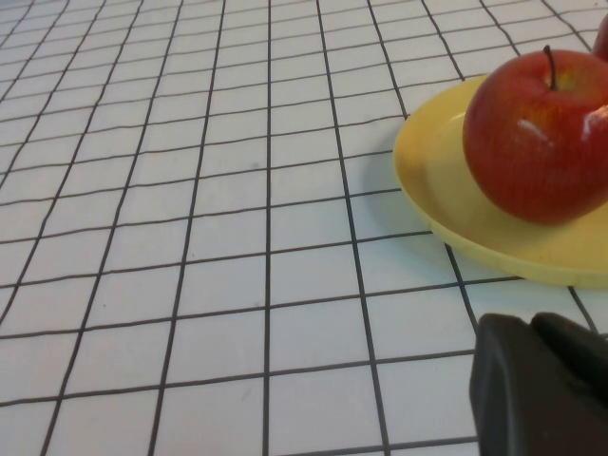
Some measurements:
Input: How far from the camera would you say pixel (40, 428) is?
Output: Roughly 10.4 in
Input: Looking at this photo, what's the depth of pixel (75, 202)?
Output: Roughly 15.3 in
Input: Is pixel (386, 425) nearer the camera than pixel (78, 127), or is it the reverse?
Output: Pixel (386, 425)
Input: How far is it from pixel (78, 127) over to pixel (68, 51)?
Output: Roughly 6.4 in
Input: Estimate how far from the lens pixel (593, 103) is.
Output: Roughly 9.7 in
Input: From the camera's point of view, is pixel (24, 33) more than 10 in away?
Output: Yes
